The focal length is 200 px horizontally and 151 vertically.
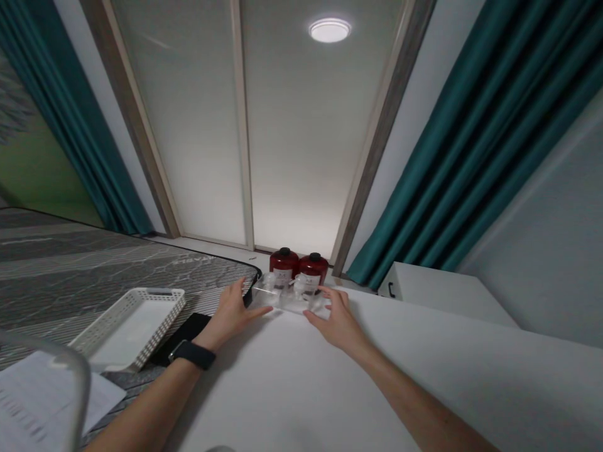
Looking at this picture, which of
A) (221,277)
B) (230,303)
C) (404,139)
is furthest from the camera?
(404,139)

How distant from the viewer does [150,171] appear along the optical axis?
5.267 feet

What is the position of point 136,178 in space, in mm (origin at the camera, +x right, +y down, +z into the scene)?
(-1454, -552, 1674)

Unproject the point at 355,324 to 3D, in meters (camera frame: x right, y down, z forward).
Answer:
(0.094, 0.228, 0.343)

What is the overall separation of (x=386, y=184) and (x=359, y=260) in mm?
682

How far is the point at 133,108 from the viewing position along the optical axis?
4.287 ft

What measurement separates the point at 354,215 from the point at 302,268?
89.5 cm

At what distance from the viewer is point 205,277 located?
31.66 inches

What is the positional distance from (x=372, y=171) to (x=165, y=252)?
4.007 feet

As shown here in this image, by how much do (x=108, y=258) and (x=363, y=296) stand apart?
3.713ft

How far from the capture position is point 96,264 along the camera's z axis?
832 millimetres

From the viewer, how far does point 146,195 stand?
1.77m

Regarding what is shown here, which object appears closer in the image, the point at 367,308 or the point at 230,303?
the point at 230,303

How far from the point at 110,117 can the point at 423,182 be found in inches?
82.58

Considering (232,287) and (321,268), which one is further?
(321,268)

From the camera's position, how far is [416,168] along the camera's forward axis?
3.005ft

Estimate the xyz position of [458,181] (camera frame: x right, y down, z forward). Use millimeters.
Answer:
(675, -254, 896)

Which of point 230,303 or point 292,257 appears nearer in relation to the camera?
point 230,303

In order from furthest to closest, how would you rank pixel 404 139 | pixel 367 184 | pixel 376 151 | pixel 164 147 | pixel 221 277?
1. pixel 164 147
2. pixel 367 184
3. pixel 376 151
4. pixel 404 139
5. pixel 221 277

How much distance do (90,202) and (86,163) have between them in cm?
69.5

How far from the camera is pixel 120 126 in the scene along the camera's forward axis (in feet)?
4.54

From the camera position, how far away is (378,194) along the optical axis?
3.650 feet

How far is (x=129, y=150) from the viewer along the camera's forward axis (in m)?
1.49
